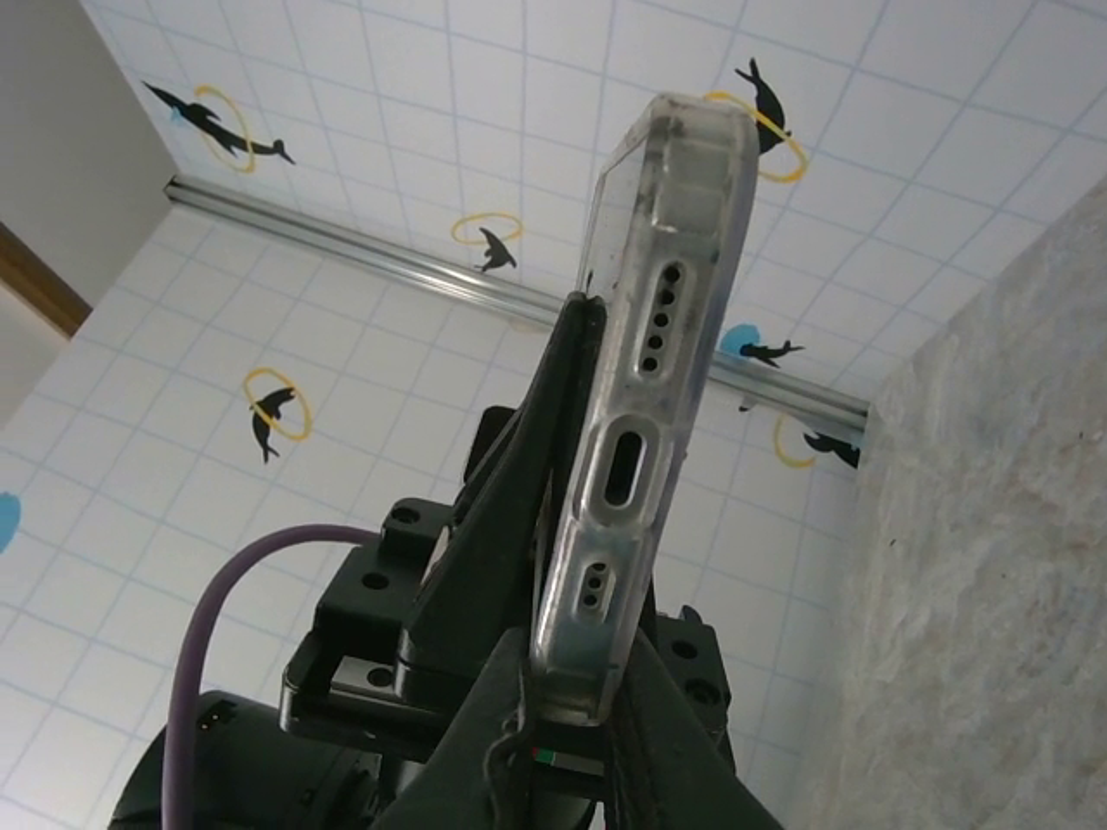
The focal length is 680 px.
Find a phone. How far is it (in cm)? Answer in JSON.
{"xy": [675, 189], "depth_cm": 6.2}
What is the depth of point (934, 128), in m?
0.499
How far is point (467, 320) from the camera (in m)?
0.874
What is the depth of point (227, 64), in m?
0.697
